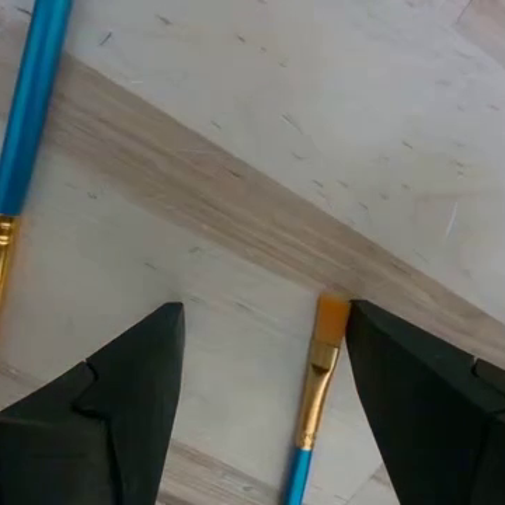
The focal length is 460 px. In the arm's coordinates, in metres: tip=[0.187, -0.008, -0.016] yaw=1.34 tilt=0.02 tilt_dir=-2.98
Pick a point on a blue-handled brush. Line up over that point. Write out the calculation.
Blue-handled brush: at (314, 396)
Going straight down, the gripper lands at: (274, 326)
Offset right in the image ≈ 0.010 m
Offset up in the image ≈ -0.018 m
Image right, in the arm's axes = (cos(yaw), sin(yaw)) = (cos(1.34), sin(1.34)) = (0.229, 0.973)
Image up, in the arm's axes = (-sin(yaw), cos(yaw)) = (-0.973, 0.229)
Move = offset right × image right + offset up × image up = 0.010 × (0.229, 0.973) + (-0.018) × (-0.973, 0.229) = (0.020, 0.006) m
New position = tip + move = (0.187, -0.008) + (0.020, 0.006) = (0.207, -0.002) m
Distance to move = √(0.020² + 0.006²) = 0.021 m
Lined up to begin with (within 0.02 m)? 0.021 ≥ 0.02, so no
